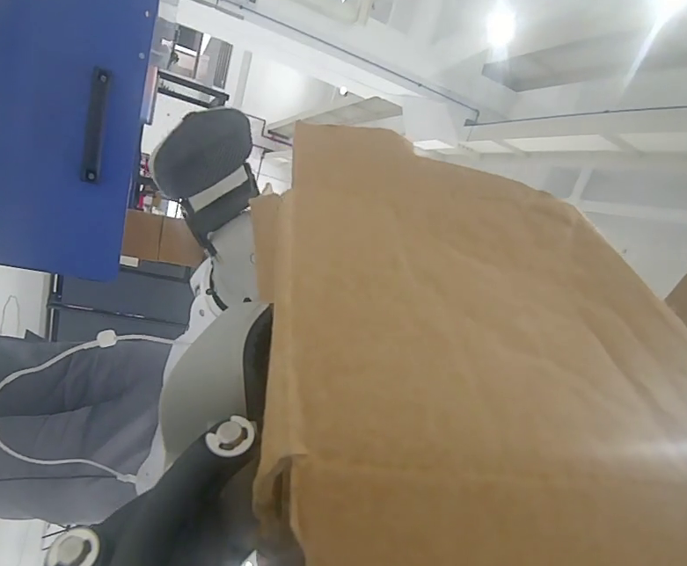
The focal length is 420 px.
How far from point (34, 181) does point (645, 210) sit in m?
5.97

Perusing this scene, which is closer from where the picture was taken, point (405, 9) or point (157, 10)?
point (157, 10)

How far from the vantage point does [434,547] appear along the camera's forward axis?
5.5 centimetres

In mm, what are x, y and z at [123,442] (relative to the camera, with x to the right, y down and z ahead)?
(-433, 312, 749)

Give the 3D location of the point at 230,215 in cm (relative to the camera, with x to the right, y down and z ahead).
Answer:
(-7.0, -4.2, 26.1)

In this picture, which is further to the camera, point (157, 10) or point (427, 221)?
point (157, 10)

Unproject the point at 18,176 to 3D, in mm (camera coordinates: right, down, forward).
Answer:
(-400, -137, 487)

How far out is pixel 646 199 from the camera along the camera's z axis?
518.5cm

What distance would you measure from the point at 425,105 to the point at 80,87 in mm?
6298

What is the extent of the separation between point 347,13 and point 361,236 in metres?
6.50

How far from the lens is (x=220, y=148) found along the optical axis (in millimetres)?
228

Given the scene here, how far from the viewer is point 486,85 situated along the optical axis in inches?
235.23

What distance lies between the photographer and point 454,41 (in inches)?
230.38

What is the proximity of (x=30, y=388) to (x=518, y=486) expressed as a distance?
103.1 cm

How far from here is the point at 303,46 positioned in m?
5.61

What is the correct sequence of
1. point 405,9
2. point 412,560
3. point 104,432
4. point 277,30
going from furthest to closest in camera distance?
point 405,9 → point 277,30 → point 104,432 → point 412,560

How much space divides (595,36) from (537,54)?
0.71 meters

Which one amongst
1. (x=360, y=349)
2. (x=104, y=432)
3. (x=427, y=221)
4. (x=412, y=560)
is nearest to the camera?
(x=412, y=560)

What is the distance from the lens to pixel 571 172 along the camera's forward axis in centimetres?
569.3

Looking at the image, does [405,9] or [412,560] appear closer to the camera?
[412,560]

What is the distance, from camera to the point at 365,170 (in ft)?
0.40

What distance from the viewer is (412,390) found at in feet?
0.24

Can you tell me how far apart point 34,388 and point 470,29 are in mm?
6322
